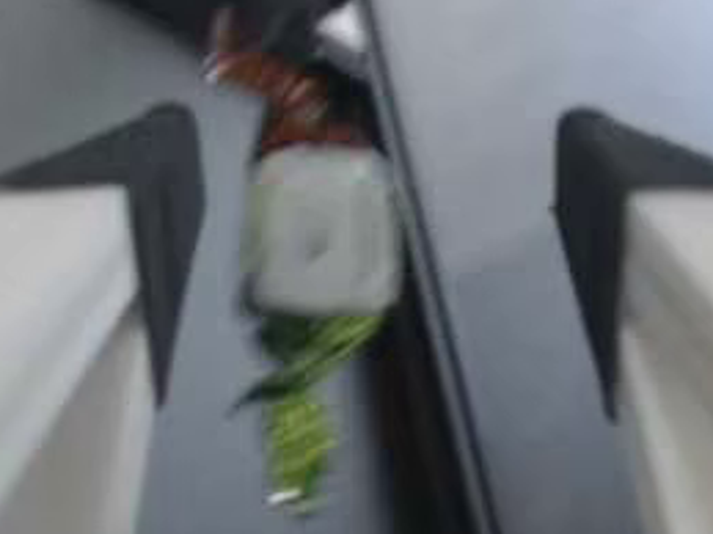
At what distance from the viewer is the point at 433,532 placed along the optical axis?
643 mm

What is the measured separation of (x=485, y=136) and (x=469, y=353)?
102 mm

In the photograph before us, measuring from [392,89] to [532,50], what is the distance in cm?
8.5

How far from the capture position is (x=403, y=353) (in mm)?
687

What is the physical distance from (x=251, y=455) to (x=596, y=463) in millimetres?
122

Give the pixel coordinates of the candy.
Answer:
[317,232]

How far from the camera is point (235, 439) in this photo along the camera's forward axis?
589mm

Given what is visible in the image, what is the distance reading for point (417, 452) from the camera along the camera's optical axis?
666mm

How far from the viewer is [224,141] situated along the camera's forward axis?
686 mm

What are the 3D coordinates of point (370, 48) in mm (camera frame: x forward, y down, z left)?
(803, -101, -6)

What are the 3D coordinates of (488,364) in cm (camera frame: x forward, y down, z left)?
(67.7, 3.7, -5.1)

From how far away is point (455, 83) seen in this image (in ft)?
2.506

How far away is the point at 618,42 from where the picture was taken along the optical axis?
0.698 m

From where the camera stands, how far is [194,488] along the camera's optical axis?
0.558 metres
